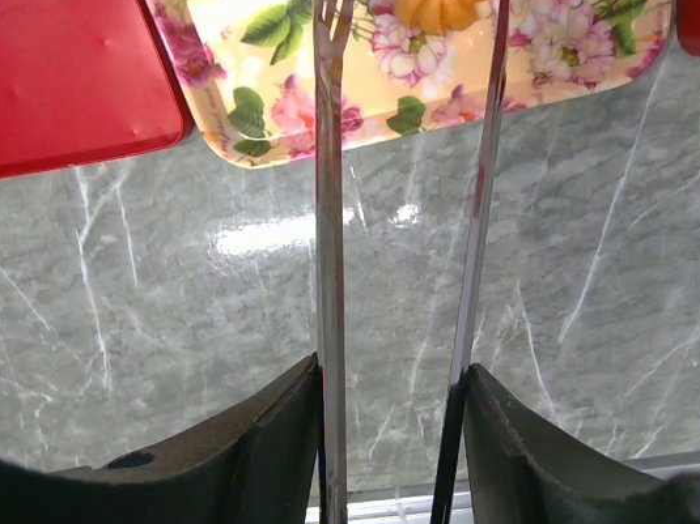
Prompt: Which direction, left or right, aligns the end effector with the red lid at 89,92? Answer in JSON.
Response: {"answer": "left"}

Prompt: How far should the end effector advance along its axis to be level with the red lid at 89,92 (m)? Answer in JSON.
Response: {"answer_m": 0.16}

